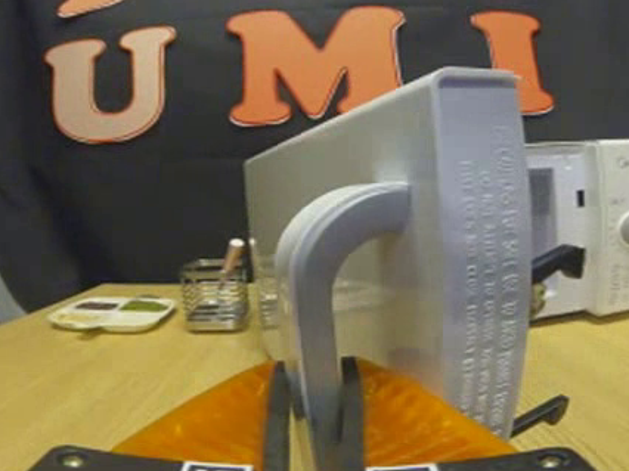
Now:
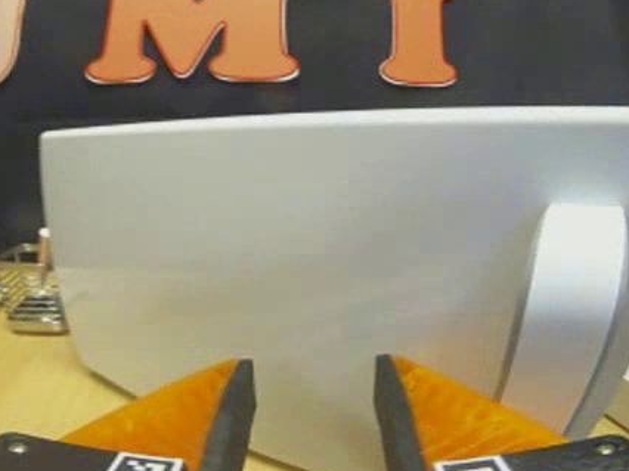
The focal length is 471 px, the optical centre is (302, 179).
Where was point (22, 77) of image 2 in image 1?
[171, 122]
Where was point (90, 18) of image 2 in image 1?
[227, 68]
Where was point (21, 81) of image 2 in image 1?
[170, 126]
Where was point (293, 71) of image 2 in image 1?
hidden
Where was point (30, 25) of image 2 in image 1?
[172, 75]
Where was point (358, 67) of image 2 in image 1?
hidden
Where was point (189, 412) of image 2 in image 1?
on the gripper
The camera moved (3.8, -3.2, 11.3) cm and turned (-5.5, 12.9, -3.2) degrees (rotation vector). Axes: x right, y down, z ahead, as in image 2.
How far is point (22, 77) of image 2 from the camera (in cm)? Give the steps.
Match in image 1: (171, 122)
Lens distortion: too large to triangulate
Depth by eye ≈ 77.7 cm
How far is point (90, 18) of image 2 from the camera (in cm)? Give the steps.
Match in image 1: (227, 68)
Lens distortion: too large to triangulate
Depth by eye ≈ 78.3 cm
